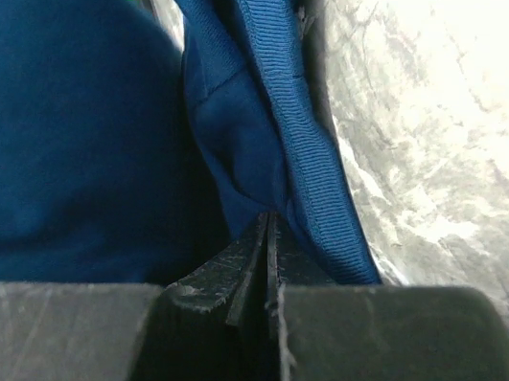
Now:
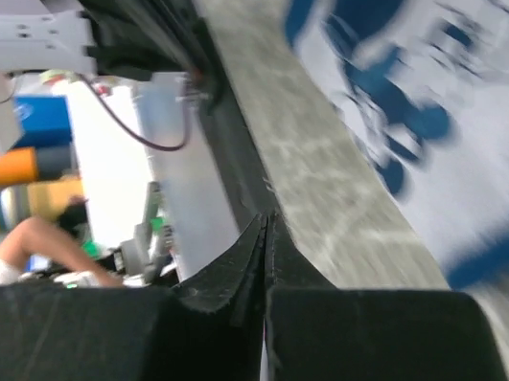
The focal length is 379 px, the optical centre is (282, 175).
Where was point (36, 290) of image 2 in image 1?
on the gripper
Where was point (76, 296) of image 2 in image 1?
on the gripper
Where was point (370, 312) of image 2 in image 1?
on the gripper
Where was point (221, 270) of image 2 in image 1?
on the gripper
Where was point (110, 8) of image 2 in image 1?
out of view
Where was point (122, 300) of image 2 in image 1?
on the gripper
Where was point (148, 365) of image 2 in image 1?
on the gripper
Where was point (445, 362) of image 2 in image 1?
on the gripper
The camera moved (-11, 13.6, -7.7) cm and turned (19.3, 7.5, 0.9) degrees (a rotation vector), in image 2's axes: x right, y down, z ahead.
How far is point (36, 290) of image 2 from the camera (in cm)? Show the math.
Match in image 1: it moves with the camera, so can't triangulate
Depth by eye ~ 3.4 cm
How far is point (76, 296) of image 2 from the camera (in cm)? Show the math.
Match in image 1: it moves with the camera, so can't triangulate
Depth by eye ~ 3.4 cm
